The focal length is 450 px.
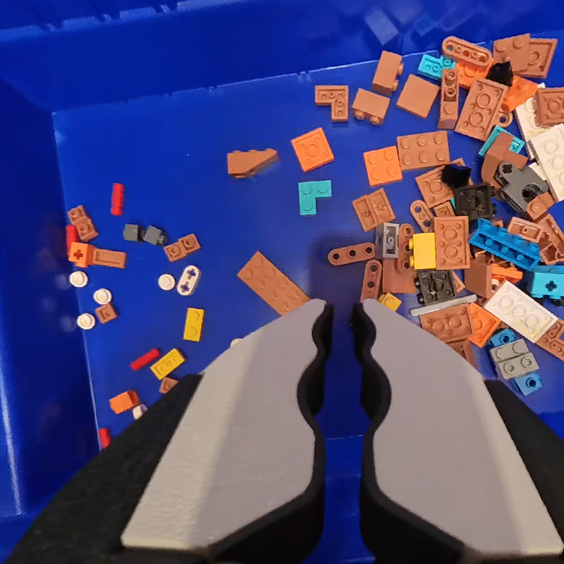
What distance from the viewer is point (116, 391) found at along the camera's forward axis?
23.8 centimetres

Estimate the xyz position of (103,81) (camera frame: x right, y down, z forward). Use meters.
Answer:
(-0.080, -0.090, 0.238)

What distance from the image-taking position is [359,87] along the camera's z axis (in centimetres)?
23.0

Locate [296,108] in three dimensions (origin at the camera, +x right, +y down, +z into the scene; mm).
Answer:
(10, -83, 235)

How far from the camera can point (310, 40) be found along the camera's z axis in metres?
0.215

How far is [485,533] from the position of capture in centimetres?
5.8

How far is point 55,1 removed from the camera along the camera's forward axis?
0.194 m

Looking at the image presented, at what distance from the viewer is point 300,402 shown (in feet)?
0.290

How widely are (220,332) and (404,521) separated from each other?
0.175 m

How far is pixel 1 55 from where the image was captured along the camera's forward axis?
0.218 meters

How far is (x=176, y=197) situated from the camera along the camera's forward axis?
0.242 m

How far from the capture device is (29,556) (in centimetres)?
6.3

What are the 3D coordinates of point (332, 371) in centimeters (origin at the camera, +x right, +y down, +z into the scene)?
(2.7, 4.6, 21.7)
